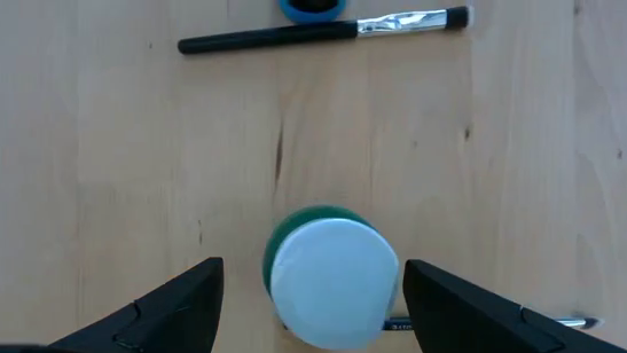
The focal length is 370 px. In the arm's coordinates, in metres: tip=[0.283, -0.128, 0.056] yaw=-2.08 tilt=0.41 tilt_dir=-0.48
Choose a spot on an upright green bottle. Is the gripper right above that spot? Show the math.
Upright green bottle: at (331, 279)
Spot straight below the gripper: (312, 274)
Error right in the picture ≈ 0.002 m
Error up in the picture ≈ 0.003 m
Picture right, in the arm's axes = (cos(yaw), sin(yaw)) = (cos(-2.08), sin(-2.08)) = (-0.487, -0.873)
Picture up, in the arm's axes = (-sin(yaw), cos(yaw)) = (0.873, -0.487)
Move = error right × picture right + error up × picture up = 0.002 × (-0.487, -0.873) + 0.003 × (0.873, -0.487) = (0.002, -0.003) m
Goal = tip + move = (0.283, -0.128) + (0.002, -0.003) = (0.285, -0.131) m
Length of the move = √(0.002² + (-0.003)²) = 0.004 m
Lined up (within 0.02 m)? 0.004 < 0.02, so yes
